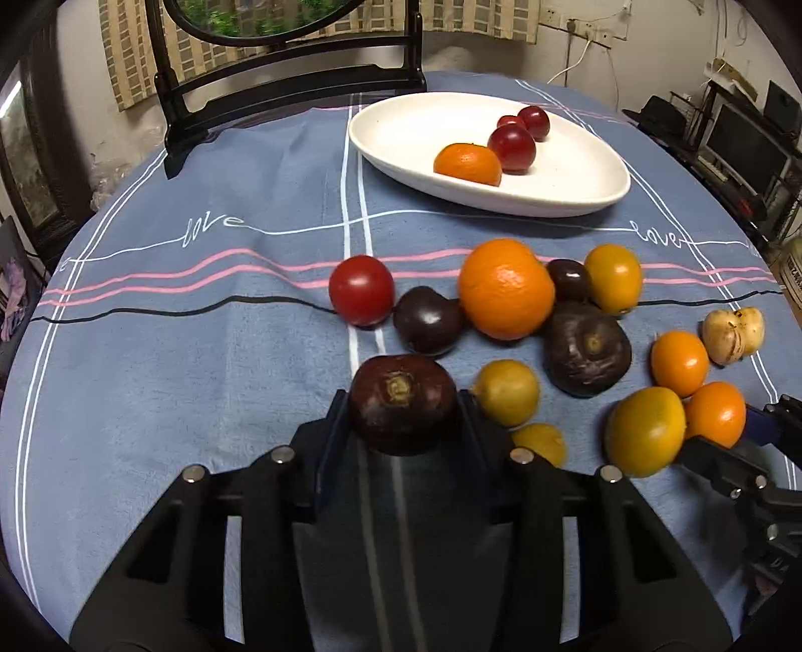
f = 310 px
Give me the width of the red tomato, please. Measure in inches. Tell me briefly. Maybe 1.2 in.
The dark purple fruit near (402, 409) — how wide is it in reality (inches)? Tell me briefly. Around 1.6 in, I'd say.
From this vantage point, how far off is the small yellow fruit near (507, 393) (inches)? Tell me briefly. Maybe 4.2 in.
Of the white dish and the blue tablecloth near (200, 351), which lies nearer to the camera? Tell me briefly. The blue tablecloth sits closer.
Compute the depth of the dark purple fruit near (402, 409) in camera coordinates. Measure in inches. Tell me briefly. 4.1 in.
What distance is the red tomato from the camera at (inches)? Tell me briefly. 5.3 in, roughly.
